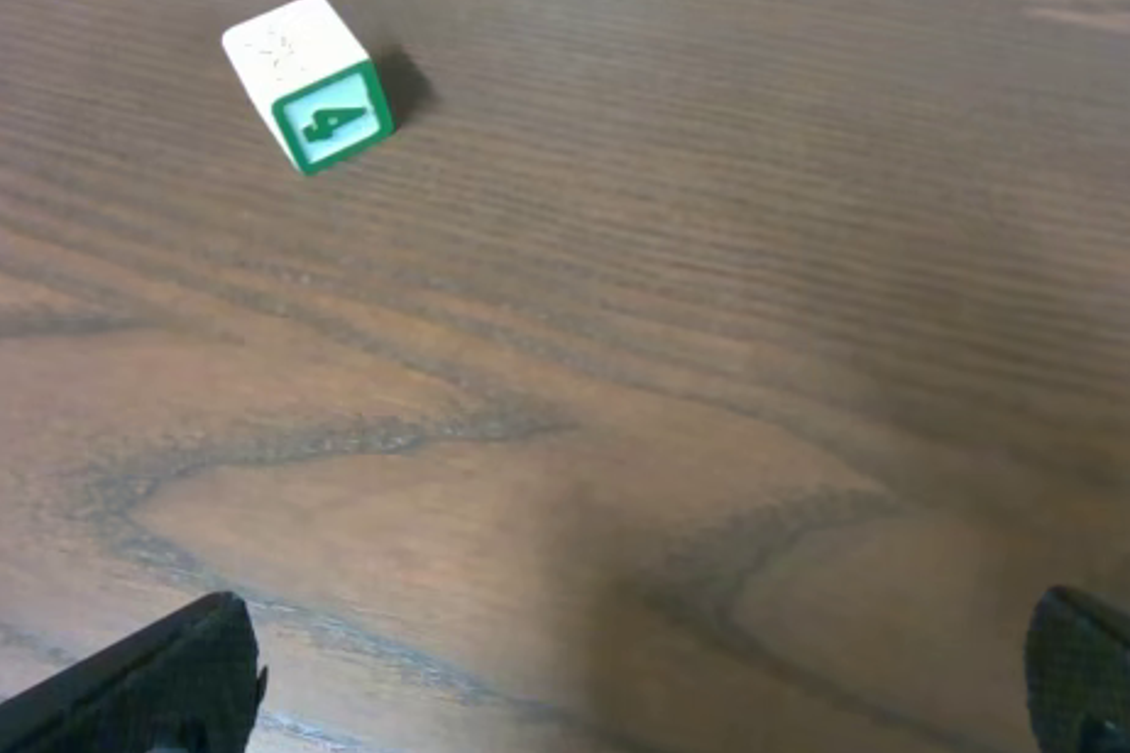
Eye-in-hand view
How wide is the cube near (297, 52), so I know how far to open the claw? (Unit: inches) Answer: 1.2 in
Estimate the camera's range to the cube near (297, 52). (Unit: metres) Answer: 0.208 m
